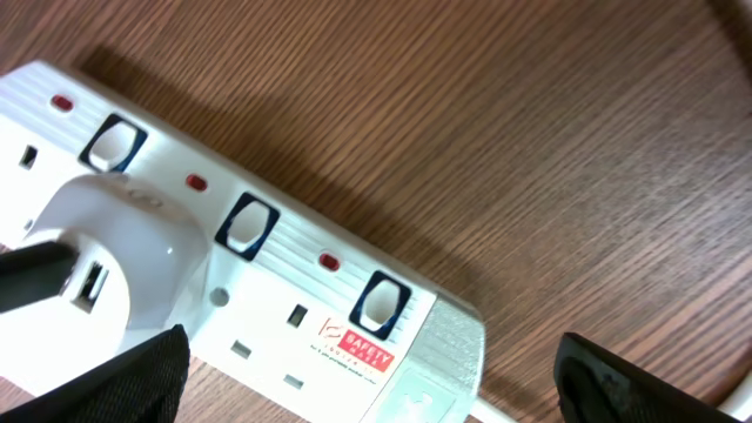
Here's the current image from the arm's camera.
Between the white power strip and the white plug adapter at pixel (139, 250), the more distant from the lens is the white power strip.
